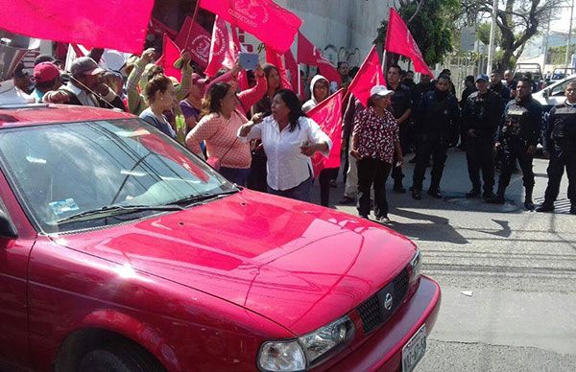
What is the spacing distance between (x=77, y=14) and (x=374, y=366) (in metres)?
3.45

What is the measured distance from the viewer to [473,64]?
1544 inches

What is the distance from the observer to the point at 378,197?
7141 mm

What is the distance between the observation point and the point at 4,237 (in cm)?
281

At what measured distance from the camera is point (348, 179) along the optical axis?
8406mm

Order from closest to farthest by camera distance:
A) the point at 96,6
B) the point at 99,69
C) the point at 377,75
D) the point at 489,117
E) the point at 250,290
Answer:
the point at 250,290 < the point at 96,6 < the point at 99,69 < the point at 377,75 < the point at 489,117

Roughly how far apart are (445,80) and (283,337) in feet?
23.6

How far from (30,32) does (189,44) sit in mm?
5301

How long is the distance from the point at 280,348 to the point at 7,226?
1.50 meters

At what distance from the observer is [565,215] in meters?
7.81

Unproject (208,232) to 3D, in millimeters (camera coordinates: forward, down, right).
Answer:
(2924, 238, -405)

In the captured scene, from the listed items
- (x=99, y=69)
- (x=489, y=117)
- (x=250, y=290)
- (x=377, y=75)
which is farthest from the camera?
(x=489, y=117)

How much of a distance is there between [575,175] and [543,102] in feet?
25.6

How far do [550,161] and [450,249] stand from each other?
294cm

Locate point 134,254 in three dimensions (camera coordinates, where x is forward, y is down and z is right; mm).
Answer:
(2609, 313, -699)

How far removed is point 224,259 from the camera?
8.66 ft

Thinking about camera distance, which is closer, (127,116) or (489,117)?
(127,116)

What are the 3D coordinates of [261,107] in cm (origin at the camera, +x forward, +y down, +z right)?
(639, -87, -30)

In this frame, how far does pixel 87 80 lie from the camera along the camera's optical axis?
18.6 ft

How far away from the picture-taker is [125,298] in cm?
242

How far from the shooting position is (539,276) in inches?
212

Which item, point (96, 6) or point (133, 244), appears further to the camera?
point (96, 6)

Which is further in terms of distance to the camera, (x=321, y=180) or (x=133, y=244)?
(x=321, y=180)
